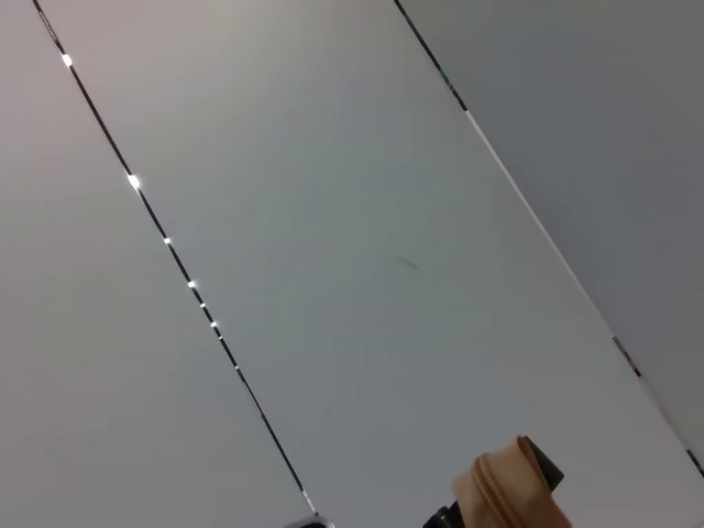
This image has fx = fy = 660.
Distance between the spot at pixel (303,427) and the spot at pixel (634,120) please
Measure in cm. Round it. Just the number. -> 48
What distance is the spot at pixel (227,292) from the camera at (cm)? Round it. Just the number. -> 78
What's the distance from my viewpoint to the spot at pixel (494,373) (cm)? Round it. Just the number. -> 78
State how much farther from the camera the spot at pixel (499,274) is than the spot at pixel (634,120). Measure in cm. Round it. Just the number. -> 14
